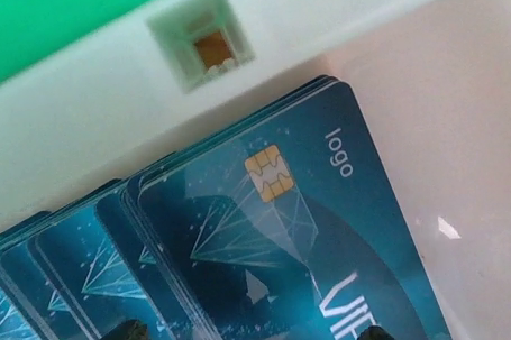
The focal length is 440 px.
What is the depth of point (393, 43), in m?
0.12
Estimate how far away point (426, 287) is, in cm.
10.8
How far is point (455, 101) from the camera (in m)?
0.12
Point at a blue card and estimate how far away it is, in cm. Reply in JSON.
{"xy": [337, 253], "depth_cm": 10.2}
